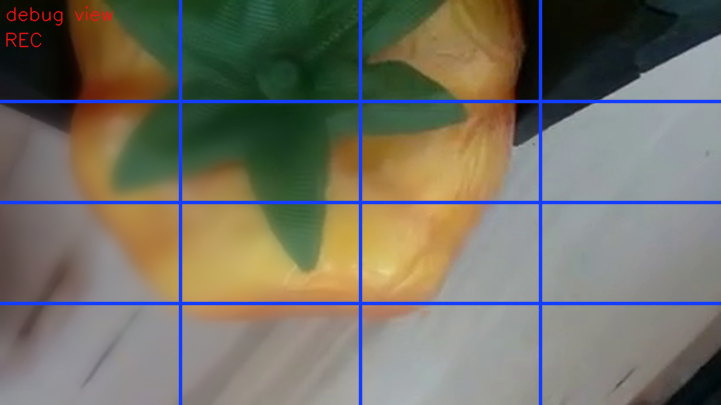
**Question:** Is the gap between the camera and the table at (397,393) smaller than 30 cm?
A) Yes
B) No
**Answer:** A)

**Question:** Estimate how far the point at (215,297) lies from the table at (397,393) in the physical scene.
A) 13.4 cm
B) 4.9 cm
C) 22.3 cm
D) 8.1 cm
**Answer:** D)

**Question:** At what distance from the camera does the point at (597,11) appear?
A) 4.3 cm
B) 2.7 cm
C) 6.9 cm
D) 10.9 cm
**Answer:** C)

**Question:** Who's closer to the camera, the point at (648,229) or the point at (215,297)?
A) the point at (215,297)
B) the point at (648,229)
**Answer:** A)

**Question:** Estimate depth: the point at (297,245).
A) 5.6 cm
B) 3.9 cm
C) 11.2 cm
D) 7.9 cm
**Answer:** D)

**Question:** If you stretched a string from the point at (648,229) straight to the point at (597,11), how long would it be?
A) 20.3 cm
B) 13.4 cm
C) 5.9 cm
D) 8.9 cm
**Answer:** D)

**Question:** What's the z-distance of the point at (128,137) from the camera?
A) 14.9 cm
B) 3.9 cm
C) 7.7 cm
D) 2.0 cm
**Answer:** C)

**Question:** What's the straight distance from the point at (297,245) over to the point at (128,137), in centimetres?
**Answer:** 2.7 cm

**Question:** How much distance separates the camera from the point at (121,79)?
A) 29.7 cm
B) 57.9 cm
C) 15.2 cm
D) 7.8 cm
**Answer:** D)

